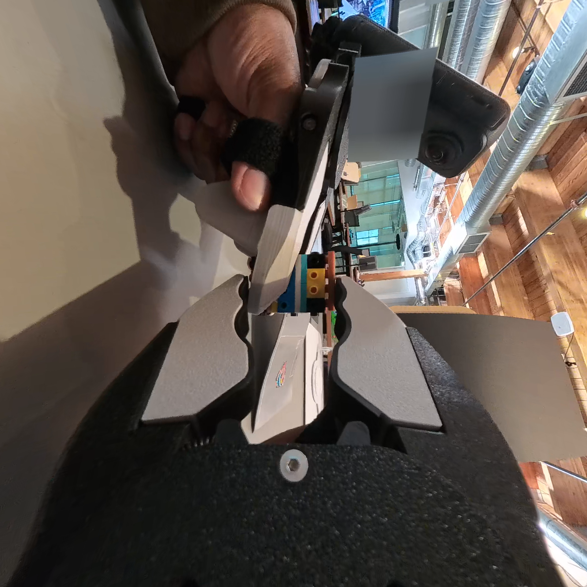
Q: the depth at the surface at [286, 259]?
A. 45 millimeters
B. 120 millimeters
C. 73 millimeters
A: B
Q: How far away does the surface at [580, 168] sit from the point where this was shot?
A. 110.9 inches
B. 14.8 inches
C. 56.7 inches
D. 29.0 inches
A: A
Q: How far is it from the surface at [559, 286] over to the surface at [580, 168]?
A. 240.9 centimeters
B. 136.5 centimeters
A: B
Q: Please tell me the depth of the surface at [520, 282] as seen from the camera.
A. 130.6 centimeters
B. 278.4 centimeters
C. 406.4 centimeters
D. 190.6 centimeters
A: C
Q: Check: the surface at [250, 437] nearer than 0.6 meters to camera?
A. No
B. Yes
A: B
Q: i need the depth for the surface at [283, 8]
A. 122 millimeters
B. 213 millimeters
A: A
